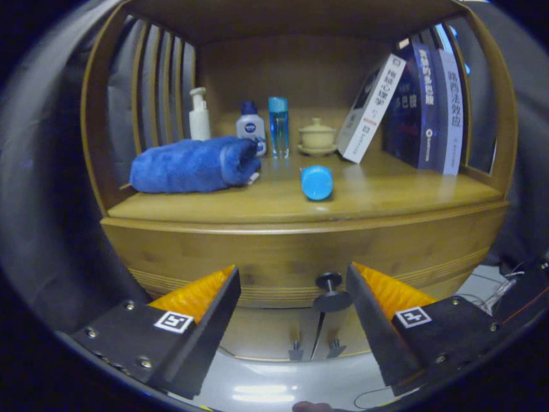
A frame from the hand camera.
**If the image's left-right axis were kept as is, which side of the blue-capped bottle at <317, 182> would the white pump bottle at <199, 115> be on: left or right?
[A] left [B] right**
[A] left

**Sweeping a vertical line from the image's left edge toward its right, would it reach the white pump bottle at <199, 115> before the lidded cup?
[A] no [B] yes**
[B] yes

